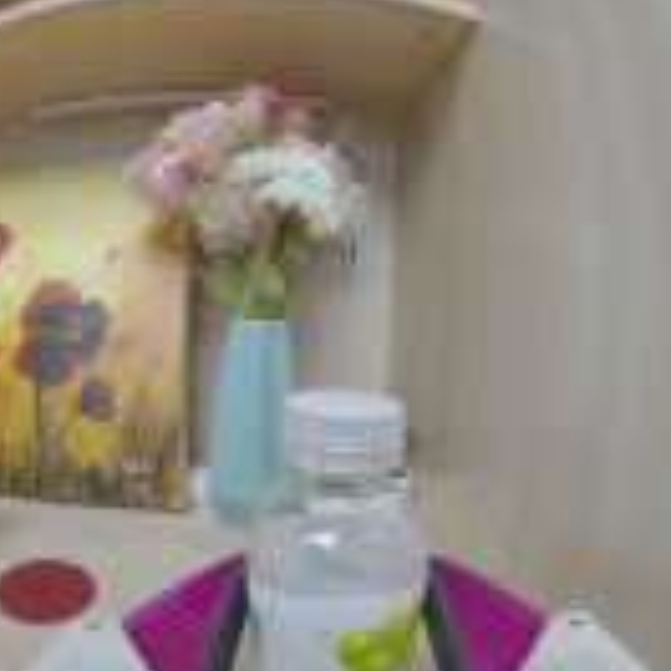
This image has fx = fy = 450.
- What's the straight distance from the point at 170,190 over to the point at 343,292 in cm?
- Around 25 centimetres
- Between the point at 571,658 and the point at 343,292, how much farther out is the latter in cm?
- Around 49 centimetres
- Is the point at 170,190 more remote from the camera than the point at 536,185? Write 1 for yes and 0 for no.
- 1
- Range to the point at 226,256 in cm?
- Around 42 centimetres
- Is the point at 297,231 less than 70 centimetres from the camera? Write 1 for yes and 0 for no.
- 1
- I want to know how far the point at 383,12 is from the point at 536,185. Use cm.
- Around 22 centimetres
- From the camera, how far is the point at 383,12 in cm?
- Around 32 centimetres
